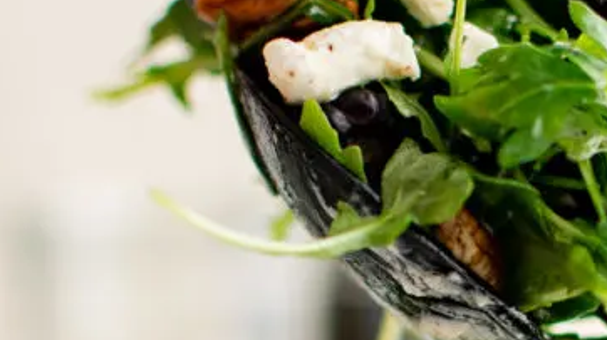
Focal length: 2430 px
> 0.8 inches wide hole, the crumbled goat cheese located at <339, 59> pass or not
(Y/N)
Y
